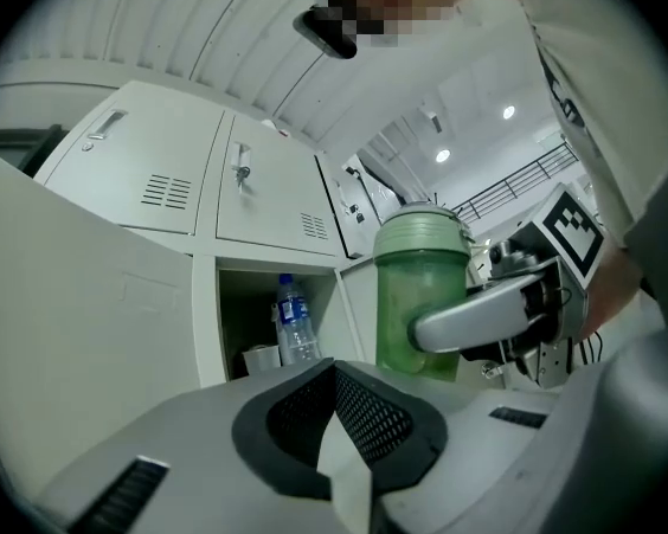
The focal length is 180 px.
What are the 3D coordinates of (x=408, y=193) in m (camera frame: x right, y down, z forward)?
(2.475, -2.474, 5.506)

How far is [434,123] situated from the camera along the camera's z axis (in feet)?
11.103

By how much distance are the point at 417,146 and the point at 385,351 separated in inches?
221.25

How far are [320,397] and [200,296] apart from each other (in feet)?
0.635

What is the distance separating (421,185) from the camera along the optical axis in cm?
536.4

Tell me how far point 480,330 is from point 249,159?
467mm

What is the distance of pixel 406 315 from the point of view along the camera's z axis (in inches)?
4.74

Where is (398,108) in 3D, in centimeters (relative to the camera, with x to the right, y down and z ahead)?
(52.1, -129.7, 113.0)

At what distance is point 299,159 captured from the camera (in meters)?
0.486

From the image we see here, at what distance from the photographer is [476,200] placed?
4.600 meters

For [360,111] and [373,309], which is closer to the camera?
[373,309]

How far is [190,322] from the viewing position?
17.0cm

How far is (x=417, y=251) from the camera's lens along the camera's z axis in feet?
0.380

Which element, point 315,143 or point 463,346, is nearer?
point 463,346

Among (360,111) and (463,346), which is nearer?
(463,346)

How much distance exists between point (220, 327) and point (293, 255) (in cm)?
17.3

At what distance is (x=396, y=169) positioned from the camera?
4.679 metres
